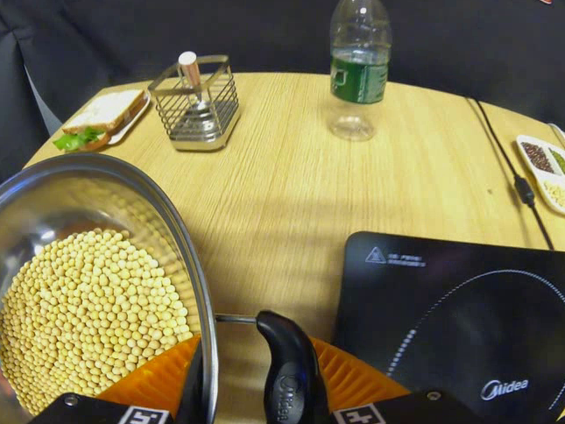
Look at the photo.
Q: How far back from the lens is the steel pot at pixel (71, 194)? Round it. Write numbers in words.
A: Seventeen centimetres.
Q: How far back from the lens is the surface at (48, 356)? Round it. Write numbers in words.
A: Thirteen centimetres.
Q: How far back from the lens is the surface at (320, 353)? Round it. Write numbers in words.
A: Eleven centimetres.
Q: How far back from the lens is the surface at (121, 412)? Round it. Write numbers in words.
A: Five centimetres.
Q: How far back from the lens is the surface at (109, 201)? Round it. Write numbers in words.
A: Seventeen centimetres.
